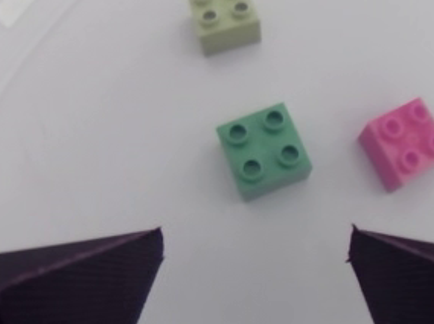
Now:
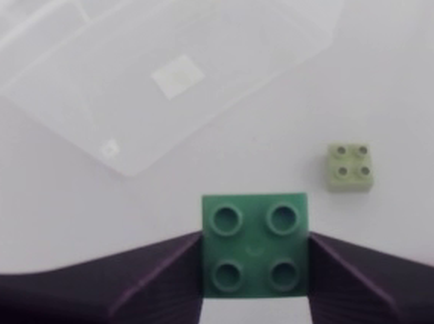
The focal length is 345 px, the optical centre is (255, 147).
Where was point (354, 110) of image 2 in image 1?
out of view
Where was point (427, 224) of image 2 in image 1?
[356, 63]
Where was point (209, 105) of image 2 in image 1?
[48, 14]
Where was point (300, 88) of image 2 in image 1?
out of view
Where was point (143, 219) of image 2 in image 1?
out of view
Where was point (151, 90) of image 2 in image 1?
out of view
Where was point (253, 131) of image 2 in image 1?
[98, 20]
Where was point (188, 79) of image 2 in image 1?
out of view
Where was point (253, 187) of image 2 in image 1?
[106, 82]
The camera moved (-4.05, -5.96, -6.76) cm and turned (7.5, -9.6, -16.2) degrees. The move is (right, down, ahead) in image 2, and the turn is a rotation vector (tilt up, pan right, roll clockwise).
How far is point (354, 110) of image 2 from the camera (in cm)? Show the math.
Match in image 1: out of view, so can't triangulate
Depth by eye ≈ 28.0 cm
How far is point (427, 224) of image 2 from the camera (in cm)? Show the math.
Match in image 1: (356, 63)
Lens distortion: too large to triangulate
Depth by eye ≈ 23.2 cm
